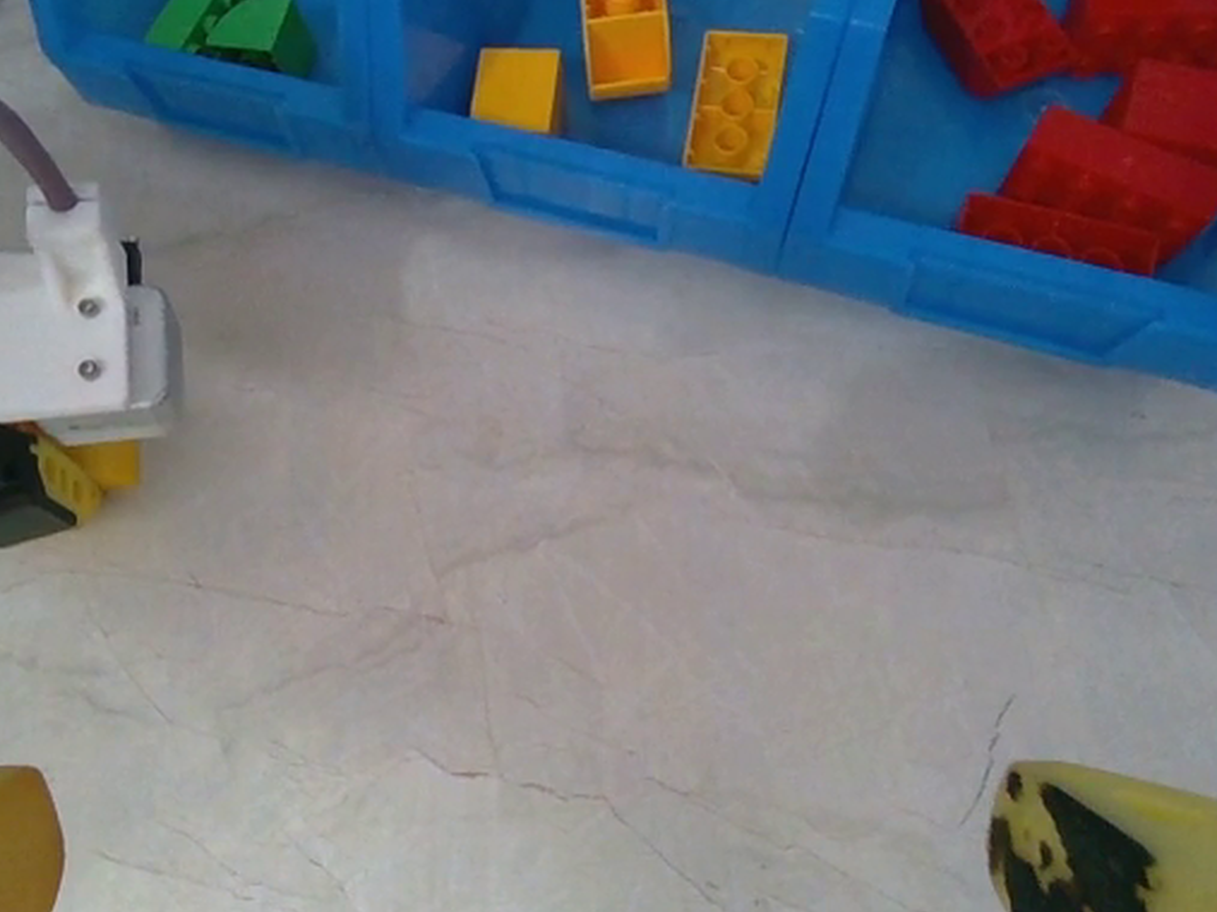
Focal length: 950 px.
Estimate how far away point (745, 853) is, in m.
0.300
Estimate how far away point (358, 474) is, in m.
0.361
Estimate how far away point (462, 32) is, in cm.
36.1
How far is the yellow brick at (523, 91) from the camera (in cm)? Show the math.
Real size ≈ 3.4 cm
Edges: (476, 91), (562, 91)
Size in pixels = 562 − 476 = 86 px
Depth = focal length × real size ÷ size in pixels = 950 × 3.4 ÷ 86 = 37.6 cm
